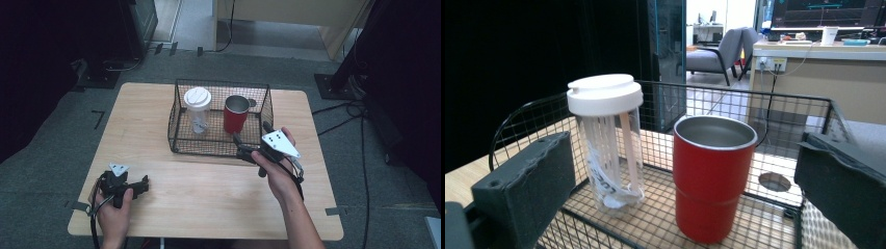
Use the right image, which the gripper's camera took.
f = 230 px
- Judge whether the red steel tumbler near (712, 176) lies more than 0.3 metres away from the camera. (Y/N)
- N.
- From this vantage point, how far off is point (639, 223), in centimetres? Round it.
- Somewhere near 30 centimetres.
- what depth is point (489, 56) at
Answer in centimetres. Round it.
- Looks like 102 centimetres.
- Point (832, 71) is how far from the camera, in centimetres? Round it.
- Point (832, 71) sits about 125 centimetres away.
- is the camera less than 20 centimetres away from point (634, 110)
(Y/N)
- N.
